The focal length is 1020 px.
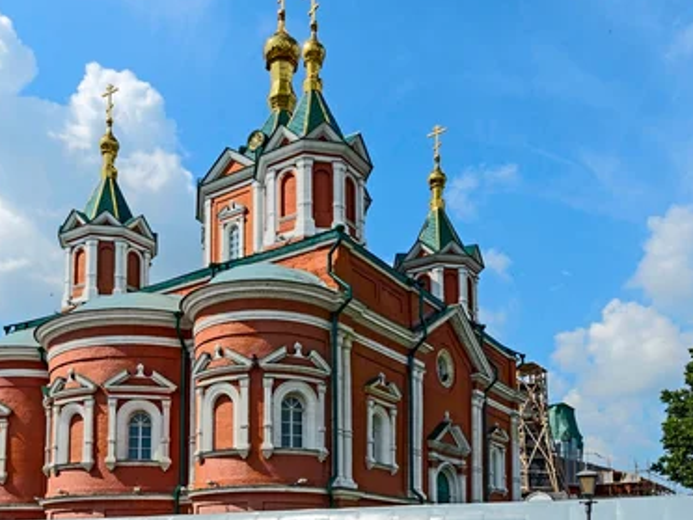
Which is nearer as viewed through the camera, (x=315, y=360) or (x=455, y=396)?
(x=315, y=360)

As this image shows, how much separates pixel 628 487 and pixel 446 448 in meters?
26.9

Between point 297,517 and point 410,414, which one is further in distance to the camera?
point 410,414

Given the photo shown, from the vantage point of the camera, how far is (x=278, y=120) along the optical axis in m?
32.9

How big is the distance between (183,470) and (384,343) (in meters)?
6.29

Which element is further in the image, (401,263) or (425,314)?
(401,263)

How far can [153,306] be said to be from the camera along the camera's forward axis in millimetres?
26329

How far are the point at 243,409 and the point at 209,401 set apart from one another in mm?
987

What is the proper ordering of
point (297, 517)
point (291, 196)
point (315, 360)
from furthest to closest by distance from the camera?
point (291, 196), point (315, 360), point (297, 517)

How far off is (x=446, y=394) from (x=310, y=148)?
28.0ft

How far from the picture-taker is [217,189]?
3269 cm

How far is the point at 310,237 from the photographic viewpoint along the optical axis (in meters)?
26.8

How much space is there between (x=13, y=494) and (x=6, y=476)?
58 centimetres

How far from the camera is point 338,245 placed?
26.1 meters

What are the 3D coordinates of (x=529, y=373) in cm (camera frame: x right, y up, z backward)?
(937, -582, -5259)

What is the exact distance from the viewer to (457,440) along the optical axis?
3063 cm

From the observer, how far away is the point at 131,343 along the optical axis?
1022 inches

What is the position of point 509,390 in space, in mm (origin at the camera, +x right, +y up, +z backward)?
(5786, -4643, -36523)

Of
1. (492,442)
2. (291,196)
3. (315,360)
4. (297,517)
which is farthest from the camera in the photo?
(492,442)

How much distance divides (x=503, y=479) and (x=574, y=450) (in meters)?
24.3

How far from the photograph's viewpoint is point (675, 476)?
4055cm

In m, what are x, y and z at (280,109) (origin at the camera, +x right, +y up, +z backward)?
(-2.15, 4.90, -33.16)

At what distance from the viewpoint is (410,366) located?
28738 millimetres
